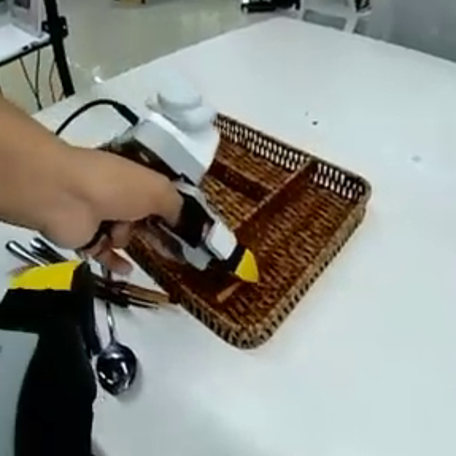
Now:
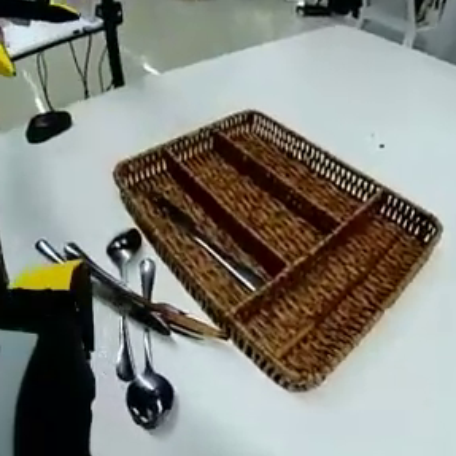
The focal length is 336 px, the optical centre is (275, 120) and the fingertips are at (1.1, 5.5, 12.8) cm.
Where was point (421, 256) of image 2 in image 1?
[351, 214]
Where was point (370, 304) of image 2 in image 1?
[309, 263]
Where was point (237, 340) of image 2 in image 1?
[187, 304]
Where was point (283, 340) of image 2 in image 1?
[230, 302]
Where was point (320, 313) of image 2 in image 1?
[262, 275]
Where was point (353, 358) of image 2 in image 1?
[297, 313]
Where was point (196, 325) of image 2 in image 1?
[150, 294]
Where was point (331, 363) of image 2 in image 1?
[276, 319]
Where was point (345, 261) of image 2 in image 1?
[282, 227]
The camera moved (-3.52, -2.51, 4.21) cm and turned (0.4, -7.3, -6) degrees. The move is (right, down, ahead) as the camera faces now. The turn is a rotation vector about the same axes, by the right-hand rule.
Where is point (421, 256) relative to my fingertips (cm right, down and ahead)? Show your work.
Same point in image 1: (351, 214)
Lens distortion: too large to triangulate
Depth by eye ~ 31.3 cm
Right of the camera ~ 15.6 cm
Down from the camera ~ 14.5 cm
Offset = (right, down, depth) - fingertips = (15.6, 14.5, 31.3) - (1.1, 5.5, 12.8) = (14.5, 9.0, 18.5) cm
Would the fingertips close on that exact spot? no
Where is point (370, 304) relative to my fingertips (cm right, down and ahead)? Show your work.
Same point in image 1: (309, 263)
Lens distortion: too large to triangulate
Depth by eye ~ 31.1 cm
Right of the camera ~ 10.2 cm
Down from the camera ~ 19.7 cm
Offset = (right, down, depth) - fingertips = (10.2, 19.7, 31.1) - (1.1, 5.5, 12.8) = (9.1, 14.2, 18.3) cm
Would the fingertips close on that exact spot? no
